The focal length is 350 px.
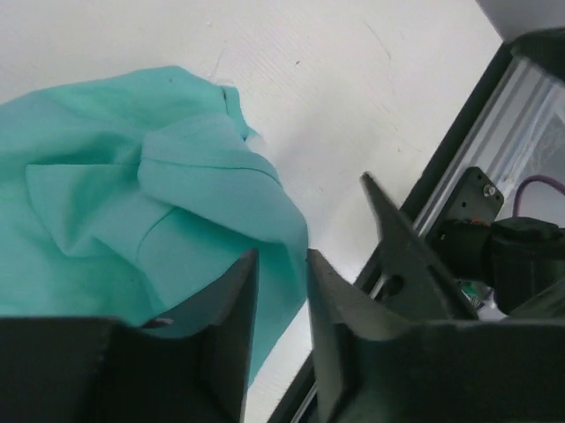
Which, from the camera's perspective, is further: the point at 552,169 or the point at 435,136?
the point at 552,169

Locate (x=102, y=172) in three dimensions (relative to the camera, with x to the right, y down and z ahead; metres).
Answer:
(-0.117, -0.029, 0.221)

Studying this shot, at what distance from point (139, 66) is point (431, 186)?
315mm

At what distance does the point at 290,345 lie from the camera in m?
0.335

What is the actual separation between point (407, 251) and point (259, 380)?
0.246m

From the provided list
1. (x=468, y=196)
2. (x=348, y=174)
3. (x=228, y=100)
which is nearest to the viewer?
(x=228, y=100)

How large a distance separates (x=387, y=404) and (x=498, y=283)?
0.324 m

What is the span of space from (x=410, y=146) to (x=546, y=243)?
15.7 centimetres

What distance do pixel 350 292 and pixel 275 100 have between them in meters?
0.254

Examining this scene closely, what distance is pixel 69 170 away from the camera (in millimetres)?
213

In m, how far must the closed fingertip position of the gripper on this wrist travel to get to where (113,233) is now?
0.122

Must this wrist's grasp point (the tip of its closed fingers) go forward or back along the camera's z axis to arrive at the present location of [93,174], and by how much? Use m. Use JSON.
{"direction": "forward", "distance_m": 0.069}

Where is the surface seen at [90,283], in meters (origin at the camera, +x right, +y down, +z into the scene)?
(-0.132, 0.045, 0.235)

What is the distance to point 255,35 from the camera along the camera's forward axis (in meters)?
0.304

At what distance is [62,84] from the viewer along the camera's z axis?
25.1cm

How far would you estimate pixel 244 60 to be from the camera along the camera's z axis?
30.1 cm

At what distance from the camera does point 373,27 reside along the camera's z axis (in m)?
0.349

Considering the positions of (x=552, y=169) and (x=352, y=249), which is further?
(x=552, y=169)

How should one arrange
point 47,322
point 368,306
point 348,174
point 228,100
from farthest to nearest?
1. point 348,174
2. point 228,100
3. point 368,306
4. point 47,322

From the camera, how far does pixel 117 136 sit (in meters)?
0.227

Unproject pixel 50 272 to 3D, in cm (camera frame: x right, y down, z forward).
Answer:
(-15.3, 3.7, 22.5)

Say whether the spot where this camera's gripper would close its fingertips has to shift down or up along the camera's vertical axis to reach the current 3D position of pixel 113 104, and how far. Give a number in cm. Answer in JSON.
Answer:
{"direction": "up", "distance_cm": 9.4}

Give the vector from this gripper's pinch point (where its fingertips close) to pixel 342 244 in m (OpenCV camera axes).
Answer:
(0.060, 0.011, 0.200)

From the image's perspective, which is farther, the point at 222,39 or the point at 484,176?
the point at 484,176

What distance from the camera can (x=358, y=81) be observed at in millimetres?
346

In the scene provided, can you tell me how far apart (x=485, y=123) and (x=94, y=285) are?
1.441 ft

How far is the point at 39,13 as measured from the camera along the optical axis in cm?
24.4
